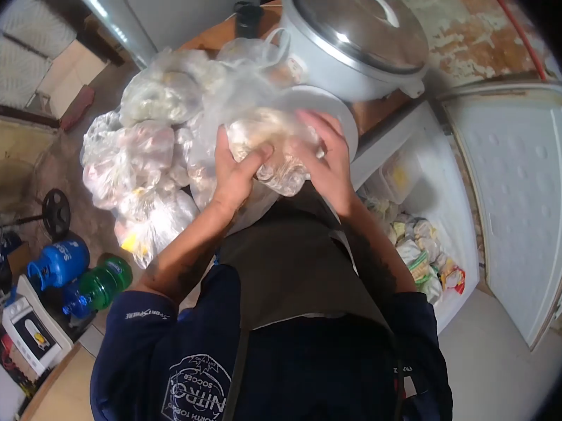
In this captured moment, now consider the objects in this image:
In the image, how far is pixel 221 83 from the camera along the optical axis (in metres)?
0.469

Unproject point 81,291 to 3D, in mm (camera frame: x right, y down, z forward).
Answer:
(-1289, 519, 885)

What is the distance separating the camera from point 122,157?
35.8cm

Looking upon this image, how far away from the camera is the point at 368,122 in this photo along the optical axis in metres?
0.674

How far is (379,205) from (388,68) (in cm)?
82.2

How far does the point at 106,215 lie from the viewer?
123.8 centimetres

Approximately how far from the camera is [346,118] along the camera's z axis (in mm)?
554

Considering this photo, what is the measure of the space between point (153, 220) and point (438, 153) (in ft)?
3.539

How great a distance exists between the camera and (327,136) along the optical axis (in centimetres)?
31.7

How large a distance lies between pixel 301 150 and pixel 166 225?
0.383 metres

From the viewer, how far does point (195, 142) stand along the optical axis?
504 millimetres

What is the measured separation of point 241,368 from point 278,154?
0.275 meters

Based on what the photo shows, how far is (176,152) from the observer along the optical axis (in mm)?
511

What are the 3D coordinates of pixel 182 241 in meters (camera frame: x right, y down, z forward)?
(-0.157, 0.049, 0.321)

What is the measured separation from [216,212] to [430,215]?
1.229 metres

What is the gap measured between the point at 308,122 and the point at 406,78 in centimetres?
37.1

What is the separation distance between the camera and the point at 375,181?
0.825m

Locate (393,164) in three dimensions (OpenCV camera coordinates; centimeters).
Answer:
(46.5, -19.2, 79.7)
